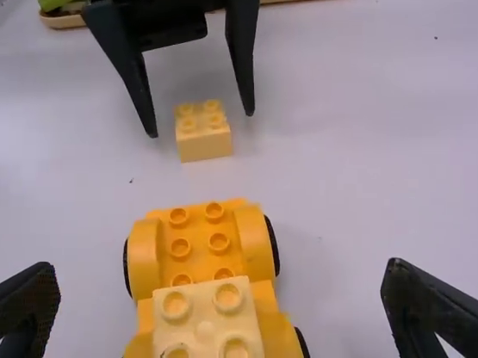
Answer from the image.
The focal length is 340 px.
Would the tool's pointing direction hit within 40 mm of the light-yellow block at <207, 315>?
yes
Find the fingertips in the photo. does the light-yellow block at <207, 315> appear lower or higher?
lower
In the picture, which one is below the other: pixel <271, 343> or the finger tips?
pixel <271, 343>
